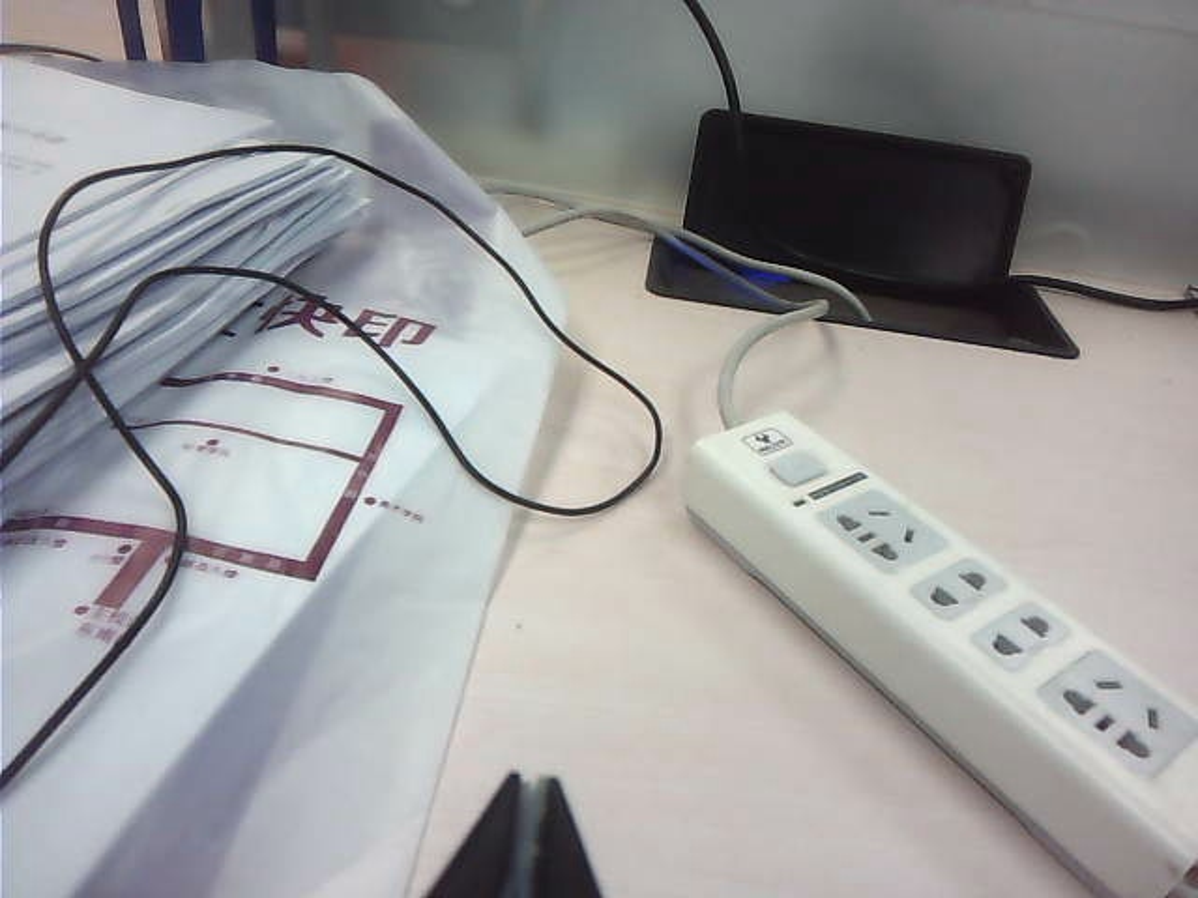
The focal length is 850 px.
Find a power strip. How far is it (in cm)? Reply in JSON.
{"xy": [1058, 724], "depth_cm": 23.4}
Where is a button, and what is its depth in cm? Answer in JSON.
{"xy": [792, 468], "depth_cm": 31.9}
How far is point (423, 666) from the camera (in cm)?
26.2
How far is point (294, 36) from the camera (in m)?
0.592
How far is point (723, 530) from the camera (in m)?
0.323
